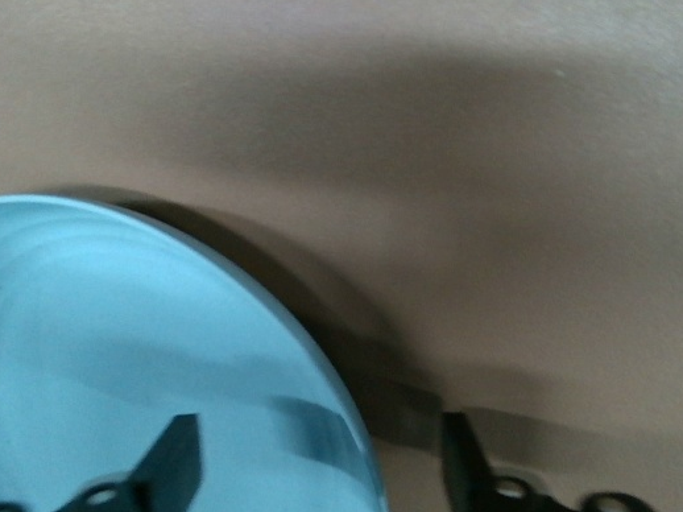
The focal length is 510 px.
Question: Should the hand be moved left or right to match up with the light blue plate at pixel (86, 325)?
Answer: left

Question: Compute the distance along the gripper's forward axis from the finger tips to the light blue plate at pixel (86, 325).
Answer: approx. 22 millimetres

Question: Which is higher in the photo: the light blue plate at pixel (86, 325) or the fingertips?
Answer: the light blue plate at pixel (86, 325)

